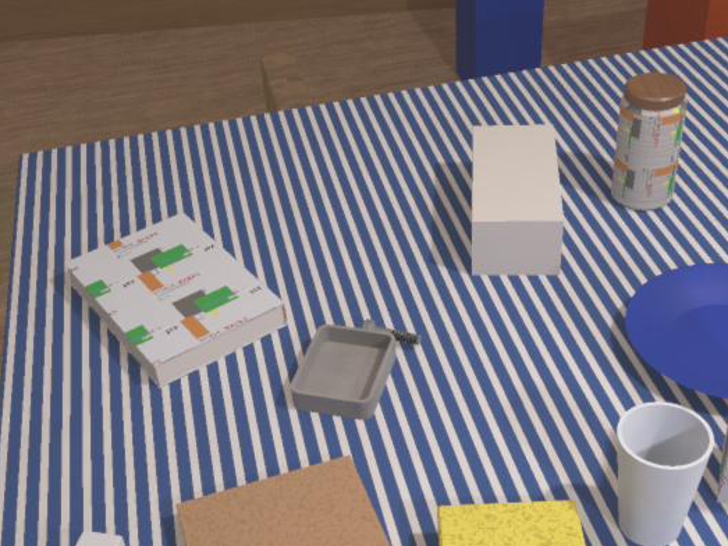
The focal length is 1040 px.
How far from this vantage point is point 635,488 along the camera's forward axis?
0.82 m

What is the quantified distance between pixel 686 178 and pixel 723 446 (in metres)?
0.46

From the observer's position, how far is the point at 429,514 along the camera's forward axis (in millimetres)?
900

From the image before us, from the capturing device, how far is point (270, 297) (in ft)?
3.64

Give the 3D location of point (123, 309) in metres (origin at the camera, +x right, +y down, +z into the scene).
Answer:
(-0.259, 0.039, 1.108)

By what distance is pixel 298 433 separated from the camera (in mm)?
988

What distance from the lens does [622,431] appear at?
0.83m

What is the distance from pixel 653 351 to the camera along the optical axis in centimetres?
102.7

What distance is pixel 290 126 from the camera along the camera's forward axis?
57.73 inches

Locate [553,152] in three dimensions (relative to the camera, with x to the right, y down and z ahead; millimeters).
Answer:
(220, -139, 1223)

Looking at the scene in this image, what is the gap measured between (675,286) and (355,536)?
0.46 meters

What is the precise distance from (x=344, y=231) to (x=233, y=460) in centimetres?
37.7

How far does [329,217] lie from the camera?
4.191ft

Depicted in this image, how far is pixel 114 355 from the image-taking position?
3.595 ft

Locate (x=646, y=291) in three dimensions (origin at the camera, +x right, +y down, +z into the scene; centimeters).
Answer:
(29.4, 2.0, 109.2)
